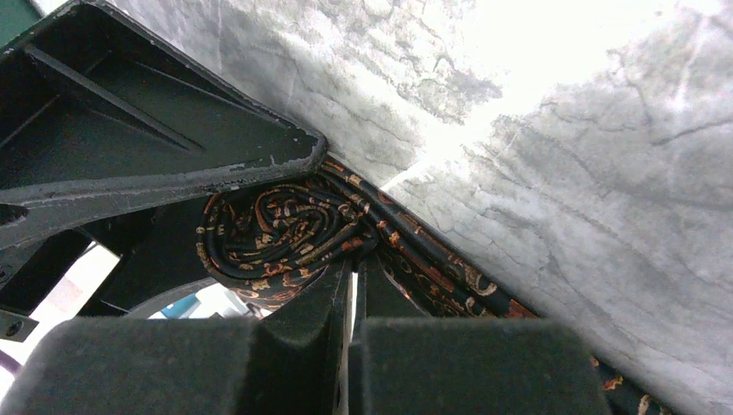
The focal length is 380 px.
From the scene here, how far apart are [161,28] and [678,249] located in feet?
0.632

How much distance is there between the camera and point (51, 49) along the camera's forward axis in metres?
0.103

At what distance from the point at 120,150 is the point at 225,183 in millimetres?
30

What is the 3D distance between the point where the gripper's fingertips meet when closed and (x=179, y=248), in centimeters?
8.7

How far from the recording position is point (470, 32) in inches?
2.45

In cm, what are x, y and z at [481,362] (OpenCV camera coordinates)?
(0.9, 1.3, 3.1)

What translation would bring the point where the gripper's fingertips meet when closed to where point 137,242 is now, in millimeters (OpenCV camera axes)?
(-105, -1, 25)

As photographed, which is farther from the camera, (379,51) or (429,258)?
(429,258)

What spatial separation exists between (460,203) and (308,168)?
4.8cm

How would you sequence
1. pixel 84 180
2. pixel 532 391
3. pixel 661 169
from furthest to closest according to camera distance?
pixel 84 180 > pixel 661 169 > pixel 532 391

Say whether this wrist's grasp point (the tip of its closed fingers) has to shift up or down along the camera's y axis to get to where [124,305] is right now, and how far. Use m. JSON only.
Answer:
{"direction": "down", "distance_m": 0.025}

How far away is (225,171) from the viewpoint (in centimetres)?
10.7

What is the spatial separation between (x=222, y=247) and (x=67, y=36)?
7.7 centimetres

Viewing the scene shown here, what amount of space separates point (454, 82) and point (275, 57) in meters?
0.063

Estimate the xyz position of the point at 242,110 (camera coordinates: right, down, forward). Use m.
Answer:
(-0.041, -0.030, 0.118)

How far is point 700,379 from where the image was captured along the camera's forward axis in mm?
77

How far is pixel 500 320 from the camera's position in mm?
34

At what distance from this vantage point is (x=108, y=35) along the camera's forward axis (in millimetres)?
115

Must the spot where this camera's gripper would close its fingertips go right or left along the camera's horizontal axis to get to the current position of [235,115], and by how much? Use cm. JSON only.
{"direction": "left", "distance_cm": 3.7}

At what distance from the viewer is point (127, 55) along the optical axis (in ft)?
0.387

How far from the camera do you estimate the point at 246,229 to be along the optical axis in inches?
5.31

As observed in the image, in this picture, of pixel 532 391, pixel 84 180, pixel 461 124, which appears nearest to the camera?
pixel 532 391

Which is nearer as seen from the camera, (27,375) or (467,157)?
(27,375)

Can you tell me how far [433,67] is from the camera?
0.238 ft

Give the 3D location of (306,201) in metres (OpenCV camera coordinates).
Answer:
(-0.023, -0.002, 0.131)

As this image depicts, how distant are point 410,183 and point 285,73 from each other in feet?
0.165

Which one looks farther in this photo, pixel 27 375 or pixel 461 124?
pixel 461 124
